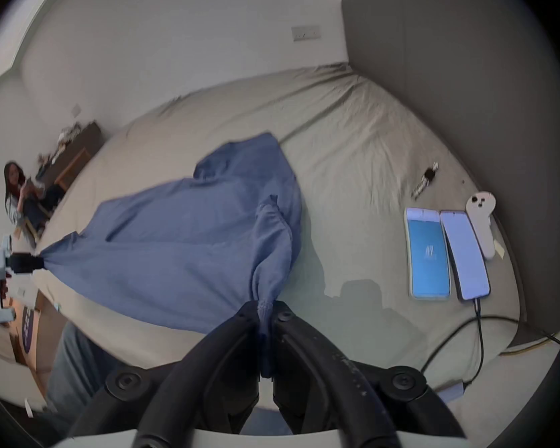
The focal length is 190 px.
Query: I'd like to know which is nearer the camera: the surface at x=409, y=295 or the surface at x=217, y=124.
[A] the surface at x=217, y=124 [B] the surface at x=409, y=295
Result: [B]
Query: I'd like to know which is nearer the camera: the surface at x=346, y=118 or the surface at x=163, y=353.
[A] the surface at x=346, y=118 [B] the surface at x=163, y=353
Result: [B]
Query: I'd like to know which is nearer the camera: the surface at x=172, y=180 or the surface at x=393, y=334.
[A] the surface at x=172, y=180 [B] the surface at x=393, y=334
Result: [B]
